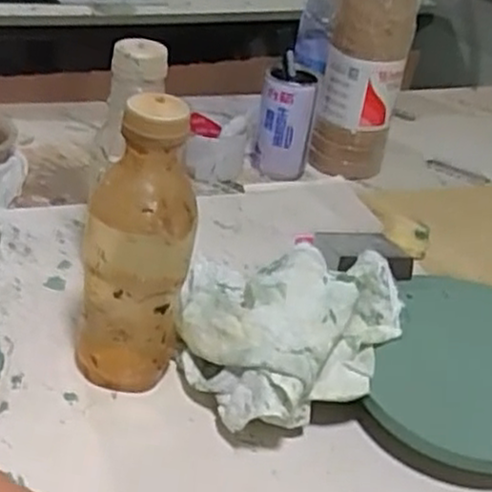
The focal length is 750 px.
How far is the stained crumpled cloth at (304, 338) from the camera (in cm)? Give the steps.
Edge pixels: (178, 331), (401, 331)
True span: about 16.3 cm
Span in pixels = 401 - 178 = 223 px
Distance = focal length * true span / span in pixels = 750 * 16.3 / 223 = 54.8 cm
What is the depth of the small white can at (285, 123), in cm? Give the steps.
Edge pixels: (293, 51), (274, 180)
True span: about 15.0 cm
Span in pixels = sqrt((293 - 274)^2 + (180 - 51)^2) = 130 px
Distance = focal length * true span / span in pixels = 750 * 15.0 / 130 = 86.5 cm
